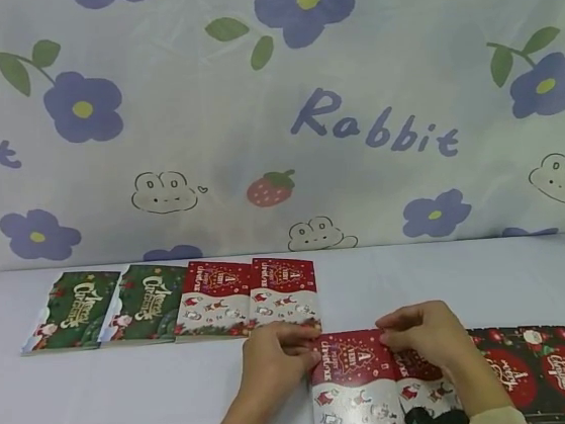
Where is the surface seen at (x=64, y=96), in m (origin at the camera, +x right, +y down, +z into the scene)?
(-0.267, -0.158, 0.588)

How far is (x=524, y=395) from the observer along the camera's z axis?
56.8cm

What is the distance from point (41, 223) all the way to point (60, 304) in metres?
0.139

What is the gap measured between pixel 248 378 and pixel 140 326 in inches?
8.55

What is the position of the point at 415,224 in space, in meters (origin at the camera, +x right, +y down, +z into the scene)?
(0.225, 0.022, 0.785)

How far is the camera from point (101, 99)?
589 millimetres

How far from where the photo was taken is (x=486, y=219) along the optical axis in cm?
79.9

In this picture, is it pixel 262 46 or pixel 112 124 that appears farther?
pixel 112 124

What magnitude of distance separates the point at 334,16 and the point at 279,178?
268mm

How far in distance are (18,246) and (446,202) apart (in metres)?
0.684

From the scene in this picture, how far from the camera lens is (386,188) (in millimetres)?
722

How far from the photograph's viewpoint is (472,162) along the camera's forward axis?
2.308ft

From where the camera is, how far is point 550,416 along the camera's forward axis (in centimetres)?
54.6

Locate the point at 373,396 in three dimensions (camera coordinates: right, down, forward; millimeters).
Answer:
(107, 237, 569)

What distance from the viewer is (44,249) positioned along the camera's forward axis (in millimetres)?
787

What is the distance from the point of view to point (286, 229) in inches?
30.53

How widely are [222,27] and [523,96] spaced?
427 mm

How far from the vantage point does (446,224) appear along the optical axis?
791mm

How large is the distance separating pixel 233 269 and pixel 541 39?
0.577 m

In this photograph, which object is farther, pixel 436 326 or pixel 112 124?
pixel 112 124
